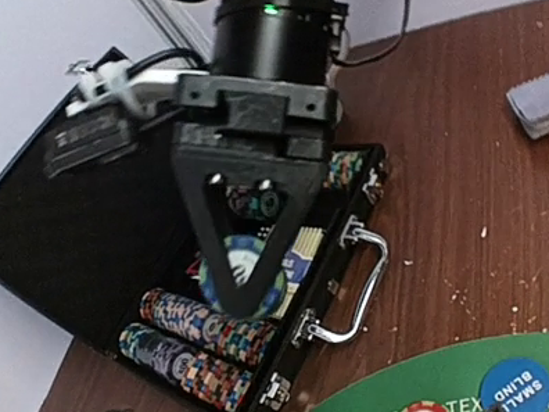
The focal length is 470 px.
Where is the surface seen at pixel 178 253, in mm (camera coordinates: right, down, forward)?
(-108, 53, 515)

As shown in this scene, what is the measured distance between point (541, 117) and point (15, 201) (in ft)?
1.70

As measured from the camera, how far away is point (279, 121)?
17.8 cm

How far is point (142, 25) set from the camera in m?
0.77

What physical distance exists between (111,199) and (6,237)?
126 mm

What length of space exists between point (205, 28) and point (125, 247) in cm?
48.6

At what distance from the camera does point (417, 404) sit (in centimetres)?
28.0

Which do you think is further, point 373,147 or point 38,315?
point 38,315

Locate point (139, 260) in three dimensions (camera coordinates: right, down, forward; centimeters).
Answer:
(-15.1, 6.0, 50.3)

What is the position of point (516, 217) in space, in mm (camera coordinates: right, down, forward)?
(196, 9, 343)

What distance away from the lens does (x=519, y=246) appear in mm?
326

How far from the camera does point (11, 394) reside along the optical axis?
1.676ft

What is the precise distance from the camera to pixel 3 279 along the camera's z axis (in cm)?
42.1

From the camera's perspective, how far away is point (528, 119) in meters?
0.36

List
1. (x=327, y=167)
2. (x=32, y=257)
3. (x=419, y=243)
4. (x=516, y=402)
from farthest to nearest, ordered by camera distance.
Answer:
(x=32, y=257)
(x=419, y=243)
(x=516, y=402)
(x=327, y=167)

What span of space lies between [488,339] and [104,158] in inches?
10.64

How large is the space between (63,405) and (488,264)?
0.51 meters

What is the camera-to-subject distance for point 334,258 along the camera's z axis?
15.75 inches

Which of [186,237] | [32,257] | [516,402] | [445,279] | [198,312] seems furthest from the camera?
[186,237]

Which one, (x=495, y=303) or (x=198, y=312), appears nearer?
(x=495, y=303)

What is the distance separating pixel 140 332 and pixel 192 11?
0.59m

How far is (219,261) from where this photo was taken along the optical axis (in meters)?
0.21

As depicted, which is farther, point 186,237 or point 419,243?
point 186,237
